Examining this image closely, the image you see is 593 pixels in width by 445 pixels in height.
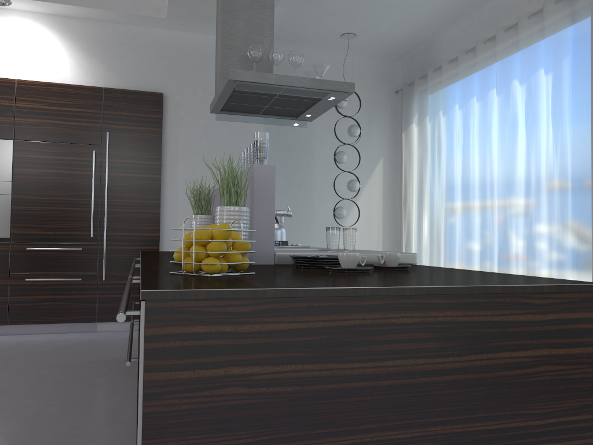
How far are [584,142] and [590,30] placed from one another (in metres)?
0.86

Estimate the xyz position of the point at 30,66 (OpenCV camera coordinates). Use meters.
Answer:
(-2.65, -1.55, 5.13)

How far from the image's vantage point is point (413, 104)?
685 cm

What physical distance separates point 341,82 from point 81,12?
307 cm

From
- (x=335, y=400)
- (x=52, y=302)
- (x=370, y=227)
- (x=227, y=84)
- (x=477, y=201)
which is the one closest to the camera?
(x=335, y=400)

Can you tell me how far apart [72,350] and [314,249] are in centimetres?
239

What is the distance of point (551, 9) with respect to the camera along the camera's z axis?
4494 millimetres

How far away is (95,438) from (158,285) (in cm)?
167

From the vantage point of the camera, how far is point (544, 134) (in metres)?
4.60

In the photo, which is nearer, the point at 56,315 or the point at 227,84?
the point at 227,84

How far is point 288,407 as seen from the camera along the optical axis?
3.87 feet

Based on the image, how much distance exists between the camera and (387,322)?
1.26 metres

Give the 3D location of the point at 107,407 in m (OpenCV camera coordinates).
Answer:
(-1.07, 1.05, 2.92)

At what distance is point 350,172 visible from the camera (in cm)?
634

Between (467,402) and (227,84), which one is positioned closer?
(467,402)

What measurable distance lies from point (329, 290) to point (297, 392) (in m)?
0.25

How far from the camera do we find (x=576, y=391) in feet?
4.66

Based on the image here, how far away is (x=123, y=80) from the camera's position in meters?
5.38

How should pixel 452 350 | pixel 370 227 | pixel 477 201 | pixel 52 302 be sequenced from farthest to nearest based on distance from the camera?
pixel 370 227 → pixel 477 201 → pixel 52 302 → pixel 452 350

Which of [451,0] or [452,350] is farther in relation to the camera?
[451,0]

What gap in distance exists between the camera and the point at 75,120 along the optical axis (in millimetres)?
5178

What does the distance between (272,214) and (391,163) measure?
204 inches

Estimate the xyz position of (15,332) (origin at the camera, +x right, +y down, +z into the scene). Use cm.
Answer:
(-274, 108, 501)
